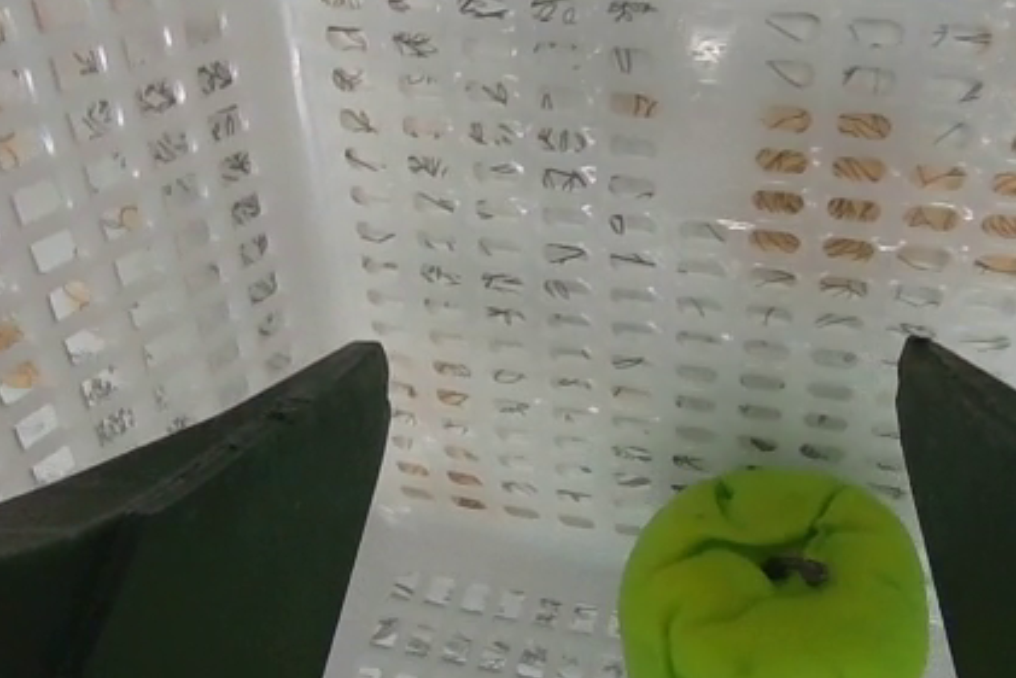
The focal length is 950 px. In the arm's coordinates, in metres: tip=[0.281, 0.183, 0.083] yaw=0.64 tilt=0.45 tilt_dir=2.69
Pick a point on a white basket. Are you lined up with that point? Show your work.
White basket: at (631, 39)
Going straight down, the gripper lands at: (710, 200)
Offset right in the image ~ -0.017 m
Offset up in the image ~ 0.034 m
Image right, in the arm's axes = (cos(yaw), sin(yaw)) = (cos(0.64), sin(0.64)) = (0.802, 0.597)
Image up, in the arm's axes = (-sin(yaw), cos(yaw)) = (-0.597, 0.802)
Move = offset right * image right + offset up * image up = -0.017 * (0.802, 0.597) + 0.034 * (-0.597, 0.802) = (-0.034, 0.017) m
New position = tip + move = (0.281, 0.183) + (-0.034, 0.017) = (0.247, 0.200) m
Length of the move = sqrt((-0.034)**2 + 0.017**2) = 0.038 m
Lined up (within 0.02 m)? 0.038 >= 0.02, so no
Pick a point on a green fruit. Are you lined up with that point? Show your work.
Green fruit: at (775, 597)
Going straight down, the gripper lands at: (710, 200)
Offset right in the image ~ 0.024 m
Offset up in the image ~ -0.064 m
Image right, in the arm's axes = (cos(yaw), sin(yaw)) = (cos(0.64), sin(0.64)) = (0.802, 0.597)
Image up, in the arm's axes = (-sin(yaw), cos(yaw)) = (-0.597, 0.802)
Move = offset right * image right + offset up * image up = 0.024 * (0.802, 0.597) + (-0.064) * (-0.597, 0.802) = (0.057, -0.037) m
New position = tip + move = (0.281, 0.183) + (0.057, -0.037) = (0.338, 0.146) m
Length of the move = sqrt(0.057**2 + (-0.037)**2) = 0.068 m
Lined up (within 0.02 m)? 0.068 >= 0.02, so no
